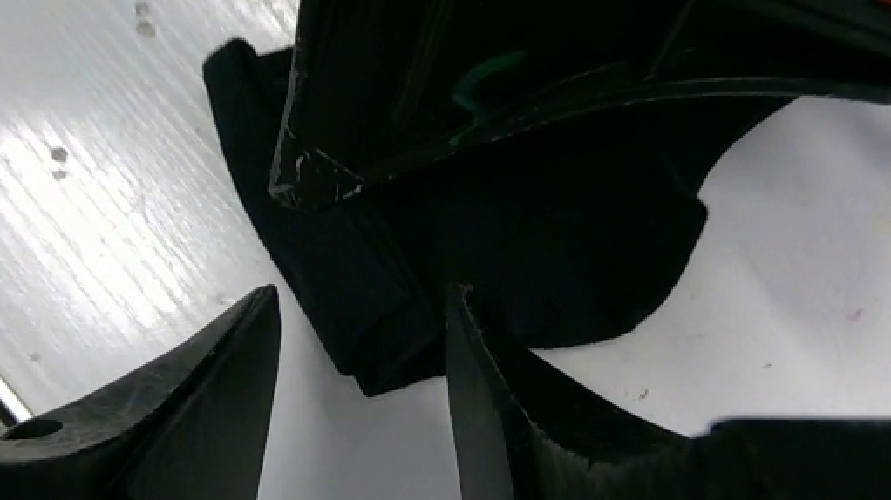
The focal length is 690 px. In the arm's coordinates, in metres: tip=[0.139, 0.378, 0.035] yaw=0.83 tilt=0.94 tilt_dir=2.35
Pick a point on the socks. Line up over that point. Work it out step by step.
Socks: at (354, 279)
Going straight down, the gripper lands at: (357, 301)
Offset right in the image ≈ 0.000 m
Offset up in the image ≈ 0.005 m
Image right, in the arm's axes = (cos(yaw), sin(yaw)) = (cos(0.83), sin(0.83)) = (0.675, 0.738)
Image up, in the arm's axes = (-sin(yaw), cos(yaw)) = (-0.738, 0.675)
Move = offset right · image right + offset up · image up = 0.000 · (0.675, 0.738) + 0.005 · (-0.738, 0.675) = (-0.004, 0.003) m
New position = tip + move = (0.139, 0.378) + (-0.004, 0.003) = (0.135, 0.381) m
Distance to move = √((-0.004)² + 0.003²) = 0.005 m
Lined up before moving (within 0.02 m)? 0.005 < 0.02, so yes
